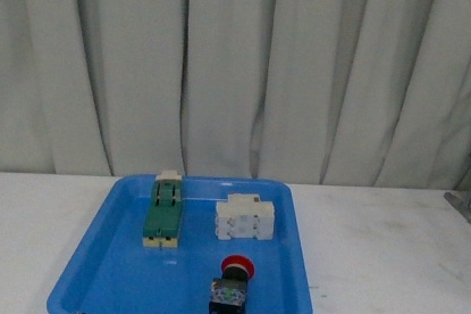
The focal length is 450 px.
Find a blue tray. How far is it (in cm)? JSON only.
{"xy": [108, 277], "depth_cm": 52.7}
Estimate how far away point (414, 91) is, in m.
0.648
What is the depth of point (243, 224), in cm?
59.5
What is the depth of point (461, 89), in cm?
64.9
